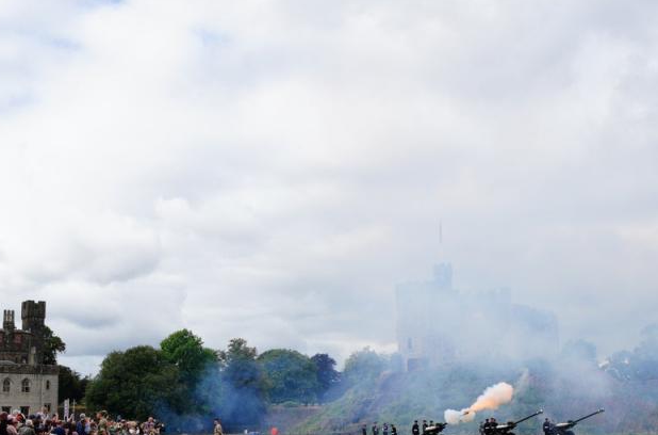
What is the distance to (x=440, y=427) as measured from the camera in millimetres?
50896

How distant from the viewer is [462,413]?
71.2 m

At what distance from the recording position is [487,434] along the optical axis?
5224cm

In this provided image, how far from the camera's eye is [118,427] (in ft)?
132

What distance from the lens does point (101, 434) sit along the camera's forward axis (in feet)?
96.7

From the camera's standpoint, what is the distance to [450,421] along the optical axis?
230ft

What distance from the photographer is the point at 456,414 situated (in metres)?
72.0
